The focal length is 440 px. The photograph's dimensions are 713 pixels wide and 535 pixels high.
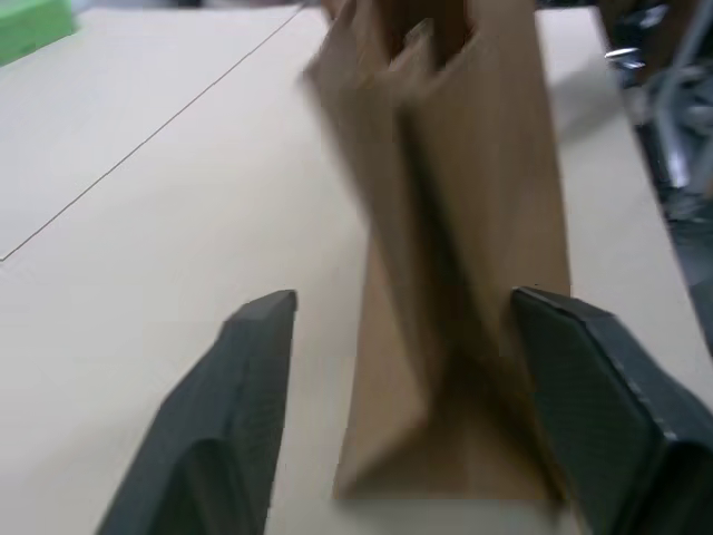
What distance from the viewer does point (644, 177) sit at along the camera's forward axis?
28.8 cm

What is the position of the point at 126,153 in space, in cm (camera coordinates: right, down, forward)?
(-19.7, -9.6, 37.0)

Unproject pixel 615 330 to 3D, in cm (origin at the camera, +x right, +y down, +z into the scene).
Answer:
(4.2, 1.0, 7.1)

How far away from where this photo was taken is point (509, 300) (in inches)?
3.71

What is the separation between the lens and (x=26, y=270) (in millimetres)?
276

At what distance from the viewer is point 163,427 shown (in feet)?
0.20

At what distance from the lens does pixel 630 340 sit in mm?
68

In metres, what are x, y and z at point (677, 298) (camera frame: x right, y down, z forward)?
(0.160, 0.016, 0.217)

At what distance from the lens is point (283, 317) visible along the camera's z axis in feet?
0.29

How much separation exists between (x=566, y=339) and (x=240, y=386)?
0.06 meters

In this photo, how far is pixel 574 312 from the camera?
77 millimetres

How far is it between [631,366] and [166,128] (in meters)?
0.42

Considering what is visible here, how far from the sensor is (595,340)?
6.9 centimetres

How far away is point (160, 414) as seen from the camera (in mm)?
63
